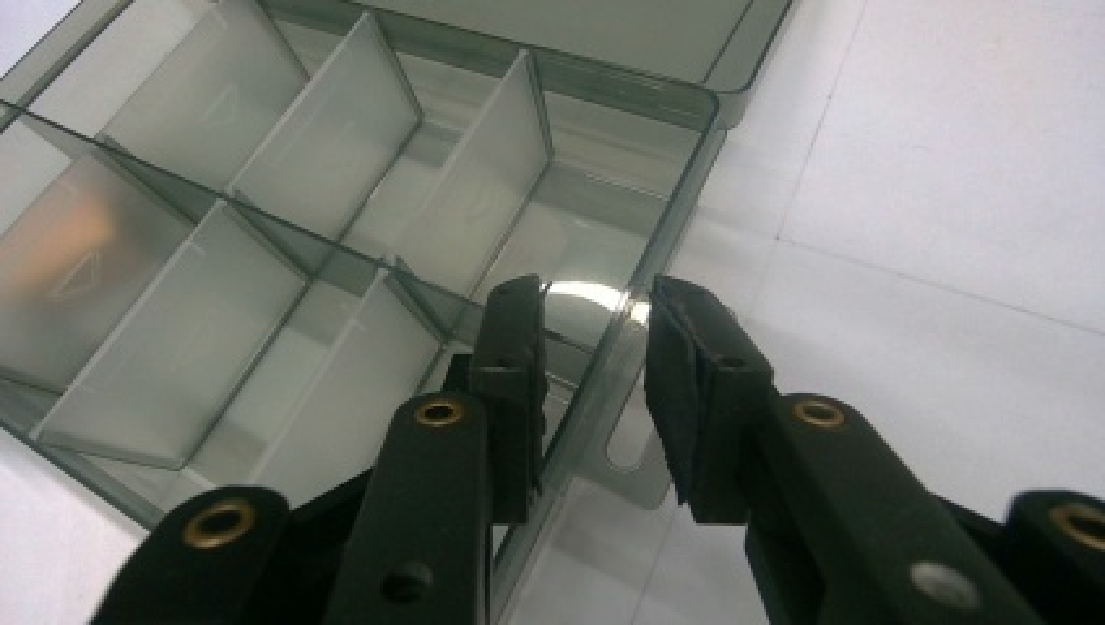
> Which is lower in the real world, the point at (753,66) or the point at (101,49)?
The point at (753,66)
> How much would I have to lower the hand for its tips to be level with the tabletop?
Approx. 3.4 cm
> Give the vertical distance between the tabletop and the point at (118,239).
Approx. 2.0 cm
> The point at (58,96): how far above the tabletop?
Approx. 2.9 cm
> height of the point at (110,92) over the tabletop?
Approx. 2.0 cm
